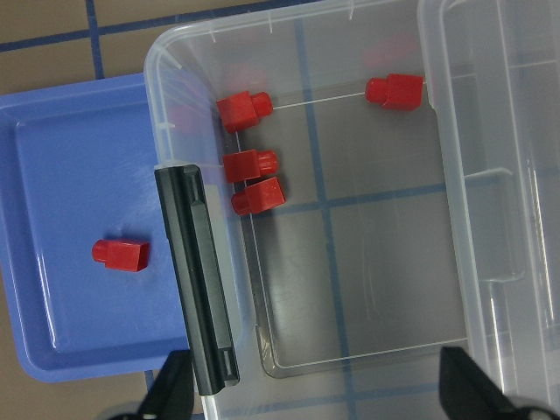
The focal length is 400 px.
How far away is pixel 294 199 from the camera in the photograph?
0.478 metres

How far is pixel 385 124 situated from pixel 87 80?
0.355 m

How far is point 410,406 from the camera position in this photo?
48.9 centimetres

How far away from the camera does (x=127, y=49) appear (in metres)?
0.477

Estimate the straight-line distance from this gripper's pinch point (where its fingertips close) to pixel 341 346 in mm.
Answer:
348

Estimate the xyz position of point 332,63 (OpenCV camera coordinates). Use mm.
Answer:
(49, -147, 408)

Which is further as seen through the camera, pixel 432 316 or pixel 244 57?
pixel 432 316

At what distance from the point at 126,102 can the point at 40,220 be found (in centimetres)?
17.7

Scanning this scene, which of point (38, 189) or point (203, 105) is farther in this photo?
point (38, 189)

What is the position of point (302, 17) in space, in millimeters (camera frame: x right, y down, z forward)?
(14, -147, 310)

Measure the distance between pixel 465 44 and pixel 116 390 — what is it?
524 millimetres

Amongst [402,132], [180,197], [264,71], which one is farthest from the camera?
[402,132]

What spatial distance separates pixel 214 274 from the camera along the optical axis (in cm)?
32.2

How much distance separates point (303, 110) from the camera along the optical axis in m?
0.472

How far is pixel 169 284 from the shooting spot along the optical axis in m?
0.489

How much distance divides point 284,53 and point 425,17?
0.406 ft

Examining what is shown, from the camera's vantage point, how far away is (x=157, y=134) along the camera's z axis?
1.030 ft

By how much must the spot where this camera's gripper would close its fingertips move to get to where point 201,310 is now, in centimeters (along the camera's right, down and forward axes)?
(-7.6, 2.0, 15.6)

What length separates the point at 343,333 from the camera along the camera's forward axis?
0.485 m

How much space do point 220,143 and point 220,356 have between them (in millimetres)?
235

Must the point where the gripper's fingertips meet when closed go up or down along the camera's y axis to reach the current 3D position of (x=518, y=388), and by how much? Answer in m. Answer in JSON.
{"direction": "down", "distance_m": 0.091}

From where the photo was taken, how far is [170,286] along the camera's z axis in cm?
48.9

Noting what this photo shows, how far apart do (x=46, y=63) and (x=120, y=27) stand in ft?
0.321

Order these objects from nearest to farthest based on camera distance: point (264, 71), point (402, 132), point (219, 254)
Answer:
point (219, 254) < point (264, 71) < point (402, 132)

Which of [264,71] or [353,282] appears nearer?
[264,71]

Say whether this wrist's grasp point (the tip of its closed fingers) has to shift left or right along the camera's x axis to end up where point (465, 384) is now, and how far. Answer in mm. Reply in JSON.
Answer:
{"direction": "right", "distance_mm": 44}

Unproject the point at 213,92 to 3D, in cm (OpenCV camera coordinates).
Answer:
(-7.5, -12.4, 42.9)
